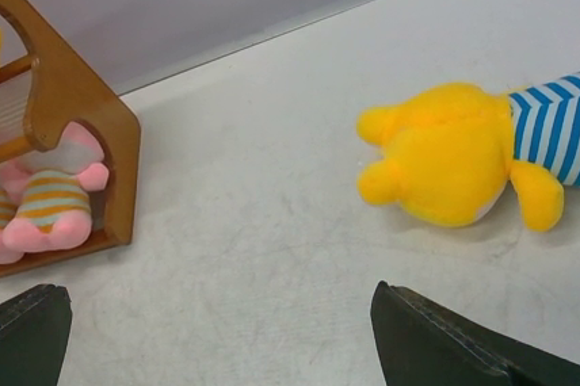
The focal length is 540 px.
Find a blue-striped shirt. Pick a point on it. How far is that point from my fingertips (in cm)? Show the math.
Where the fingertips would meet: pixel (210, 289), depth ~ 14.9 cm
Blue-striped shirt: pixel (568, 121), depth ~ 36.5 cm
Ahead = object depth - fingertip depth = 36.5 - 14.9 = 21.6 cm
Right of the fingertips ~ 24.3 cm
Down from the fingertips ~ -8.8 cm
Distance = sqrt(ahead**2 + right**2 + down**2) = sqrt(21.6**2 + 24.3**2 + (-8.8)**2) = 33.7 cm
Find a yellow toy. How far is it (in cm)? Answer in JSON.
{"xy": [454, 142], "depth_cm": 40.1}
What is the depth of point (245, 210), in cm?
55.9
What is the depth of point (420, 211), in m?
0.42
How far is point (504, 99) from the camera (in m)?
0.40
